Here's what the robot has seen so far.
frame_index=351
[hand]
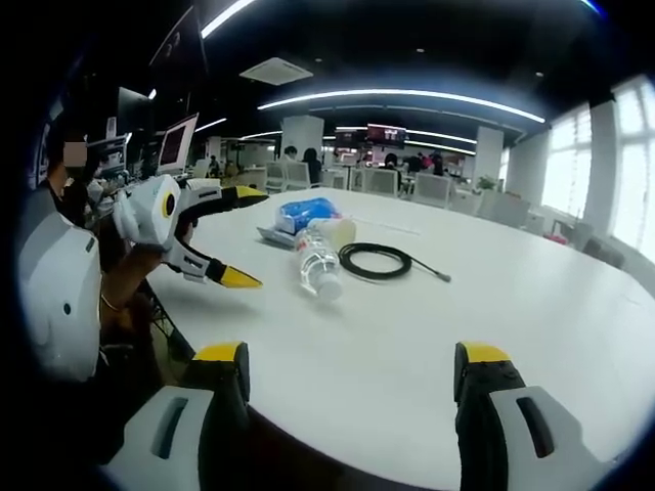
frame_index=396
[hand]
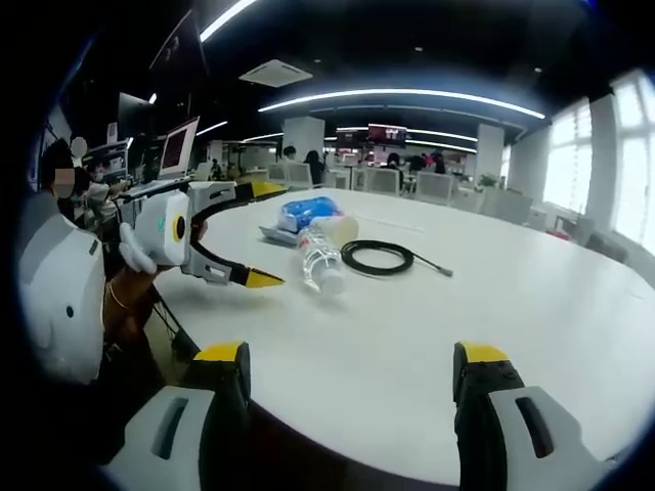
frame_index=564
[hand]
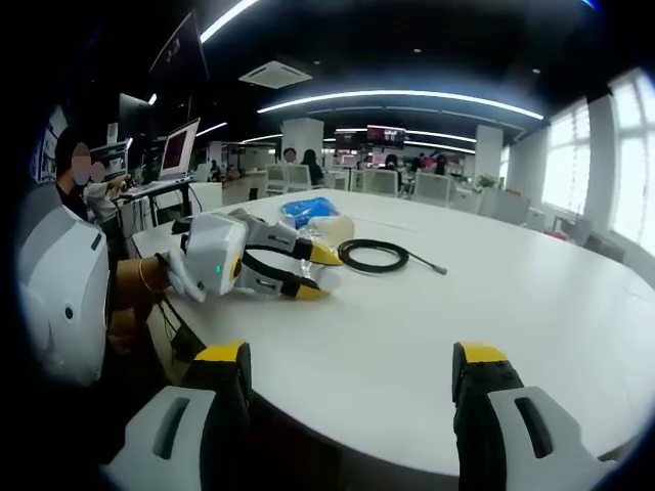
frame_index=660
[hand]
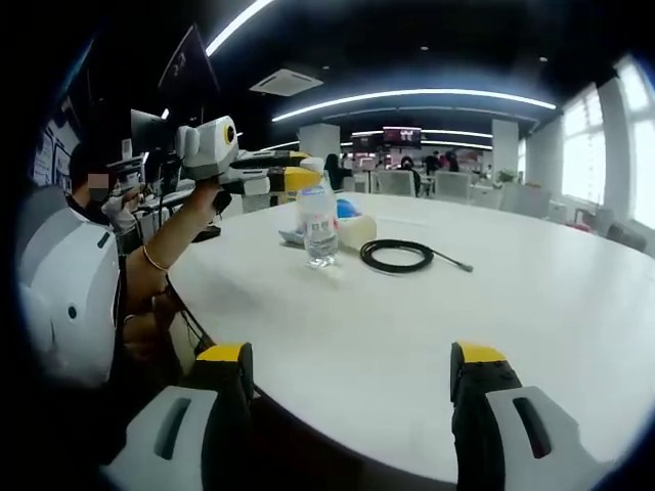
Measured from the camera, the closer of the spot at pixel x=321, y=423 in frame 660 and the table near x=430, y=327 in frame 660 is the spot at pixel x=321, y=423 in frame 660.
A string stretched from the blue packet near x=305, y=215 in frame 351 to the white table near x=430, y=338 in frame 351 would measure 35.8 centimeters.
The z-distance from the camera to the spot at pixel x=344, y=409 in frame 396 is 13.8 centimeters.
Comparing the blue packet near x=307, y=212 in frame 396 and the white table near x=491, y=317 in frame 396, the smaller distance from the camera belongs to the white table.
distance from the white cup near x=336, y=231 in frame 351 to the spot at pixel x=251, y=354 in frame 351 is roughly 26.9 centimeters
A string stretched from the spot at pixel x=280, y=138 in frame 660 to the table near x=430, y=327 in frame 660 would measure 597.1 centimeters.
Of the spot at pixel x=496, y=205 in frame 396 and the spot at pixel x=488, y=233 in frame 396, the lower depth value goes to the spot at pixel x=488, y=233 in frame 396.
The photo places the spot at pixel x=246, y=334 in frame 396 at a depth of 20.5 centimeters.
